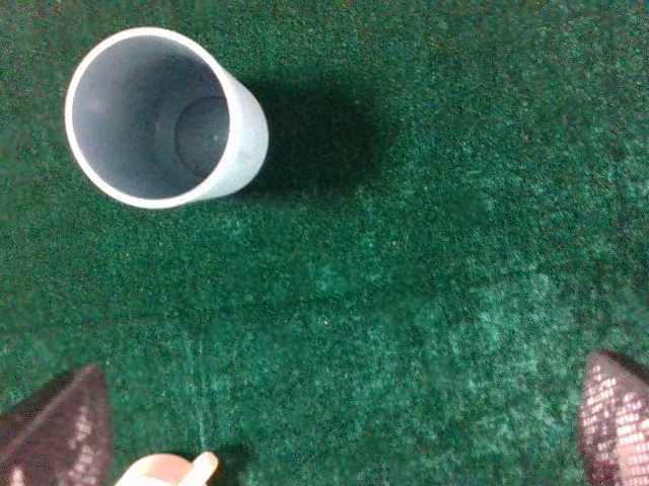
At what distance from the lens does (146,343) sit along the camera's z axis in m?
0.38

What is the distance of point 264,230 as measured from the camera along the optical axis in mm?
369

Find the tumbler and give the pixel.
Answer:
[163,115]

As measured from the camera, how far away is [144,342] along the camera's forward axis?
1.246 feet

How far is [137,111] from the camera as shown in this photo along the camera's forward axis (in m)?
0.32

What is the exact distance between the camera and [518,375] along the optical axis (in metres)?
0.37

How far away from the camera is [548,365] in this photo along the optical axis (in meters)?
0.36

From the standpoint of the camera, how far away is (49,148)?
37.4cm

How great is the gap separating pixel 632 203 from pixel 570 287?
5.9 centimetres

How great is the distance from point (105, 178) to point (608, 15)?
283 mm

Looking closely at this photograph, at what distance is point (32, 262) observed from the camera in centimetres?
38.0

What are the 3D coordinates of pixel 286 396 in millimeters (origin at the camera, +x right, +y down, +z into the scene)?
(-24, 93, 377)

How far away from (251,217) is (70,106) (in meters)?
0.13

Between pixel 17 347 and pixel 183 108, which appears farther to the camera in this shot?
pixel 17 347

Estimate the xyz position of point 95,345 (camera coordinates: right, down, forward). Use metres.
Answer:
(-0.142, 0.063, 0.382)

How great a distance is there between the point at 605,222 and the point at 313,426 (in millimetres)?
209
